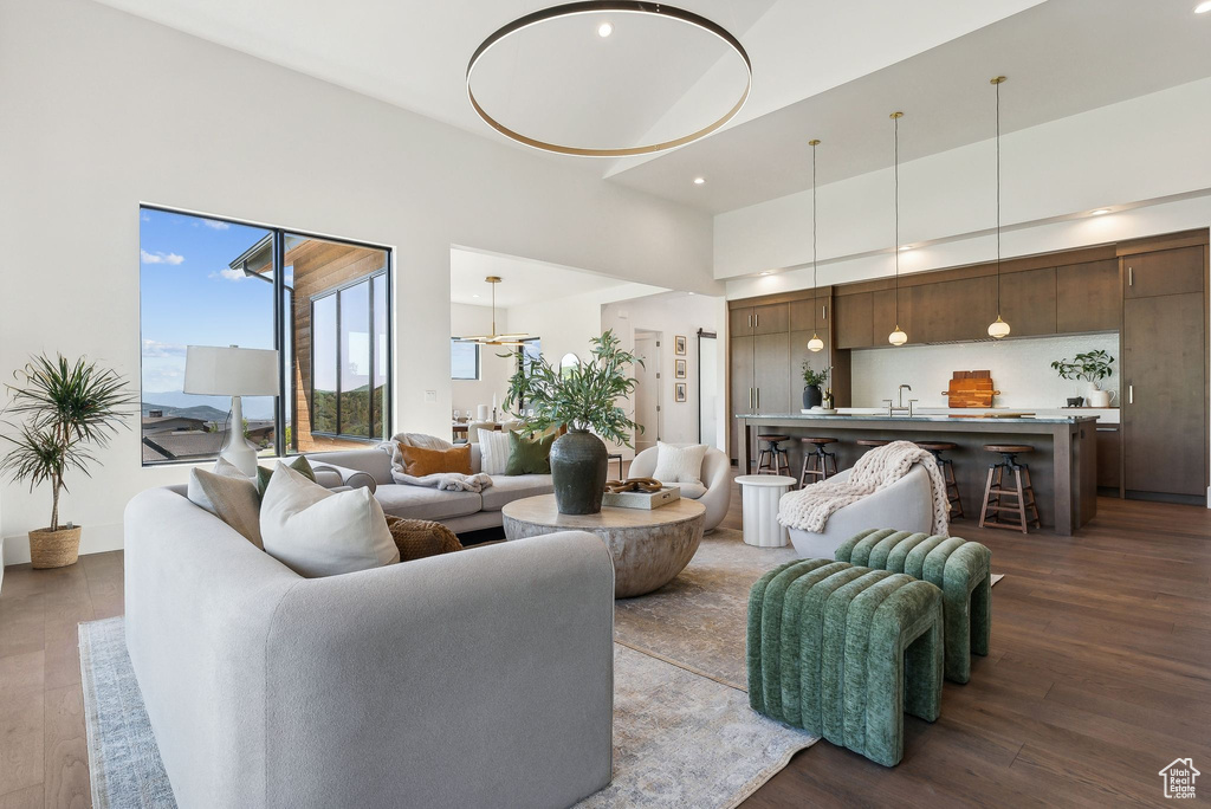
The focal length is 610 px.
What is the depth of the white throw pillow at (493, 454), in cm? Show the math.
Endpoints: (492, 430), (495, 475)
Physical size ≈ 37.3 cm
Size in the image = √((495 - 492)² + (475 - 430)²) = 45 px
Depth = focal length · physical size / size in the image = 610 · 37.3 / 45 = 505.6 cm
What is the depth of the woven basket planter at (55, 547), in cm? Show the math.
Endpoints: (29, 547), (79, 547)
Physical size ≈ 31.6 cm
Size in the image = 79 - 29 = 50 px
Depth = focal length · physical size / size in the image = 610 · 31.6 / 50 = 385.5 cm
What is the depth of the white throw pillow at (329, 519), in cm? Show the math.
Endpoints: (260, 533), (391, 534)
Physical size ≈ 30.8 cm
Size in the image = √((391 - 260)² + (534 - 533)²) = 131 px
Depth = focal length · physical size / size in the image = 610 · 30.8 / 131 = 143.4 cm
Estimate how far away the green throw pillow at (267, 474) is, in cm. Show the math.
Endpoints: (256, 484), (311, 468)
Physical size ≈ 23.7 cm
Size in the image = √((311 - 256)² + (484 - 468)²) = 57 px
Depth = focal length · physical size / size in the image = 610 · 23.7 / 57 = 253.6 cm
